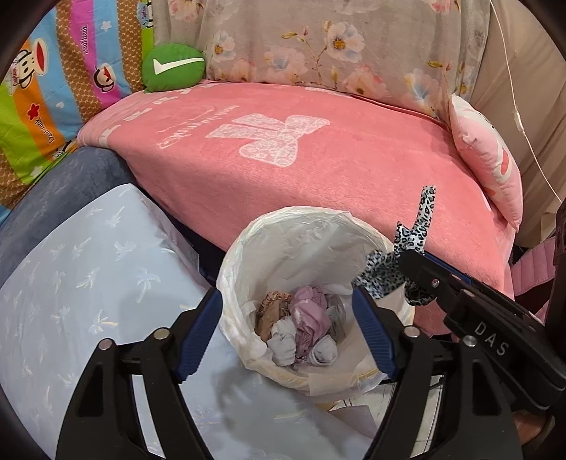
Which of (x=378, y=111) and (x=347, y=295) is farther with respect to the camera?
(x=378, y=111)

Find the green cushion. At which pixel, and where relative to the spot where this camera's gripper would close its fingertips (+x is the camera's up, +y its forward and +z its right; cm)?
(173, 67), offset (84.7, 60.3, -56.4)

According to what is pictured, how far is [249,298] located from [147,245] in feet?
0.601

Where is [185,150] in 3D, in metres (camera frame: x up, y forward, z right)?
(0.163, 0.381, -0.206)

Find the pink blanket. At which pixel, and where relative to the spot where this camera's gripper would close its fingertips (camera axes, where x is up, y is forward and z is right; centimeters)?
(353, 159), offset (17.4, 26.0, 12.7)

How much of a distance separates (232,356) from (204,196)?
1.055 ft

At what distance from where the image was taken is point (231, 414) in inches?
5.96

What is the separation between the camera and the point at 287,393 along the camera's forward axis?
0.563 feet

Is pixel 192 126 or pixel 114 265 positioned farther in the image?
pixel 192 126

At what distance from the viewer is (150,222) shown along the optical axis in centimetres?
31.2

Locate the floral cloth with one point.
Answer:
(318, 42)

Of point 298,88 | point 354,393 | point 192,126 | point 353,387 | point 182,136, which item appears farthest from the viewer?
point 298,88

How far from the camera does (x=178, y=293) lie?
23.5 centimetres

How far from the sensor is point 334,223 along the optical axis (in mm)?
325

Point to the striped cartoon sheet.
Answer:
[53,105]

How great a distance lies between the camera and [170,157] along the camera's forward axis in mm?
388

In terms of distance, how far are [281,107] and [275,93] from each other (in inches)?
6.46

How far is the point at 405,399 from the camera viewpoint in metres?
0.042

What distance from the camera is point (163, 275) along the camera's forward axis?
9.77 inches

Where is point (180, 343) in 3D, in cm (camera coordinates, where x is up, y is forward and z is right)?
(-4.3, 6.9, -4.1)

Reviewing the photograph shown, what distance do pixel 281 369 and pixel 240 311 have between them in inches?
3.04

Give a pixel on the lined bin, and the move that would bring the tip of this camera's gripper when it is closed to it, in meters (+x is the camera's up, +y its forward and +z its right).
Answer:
[311, 255], offset (-0.007, 0.251, 0.042)
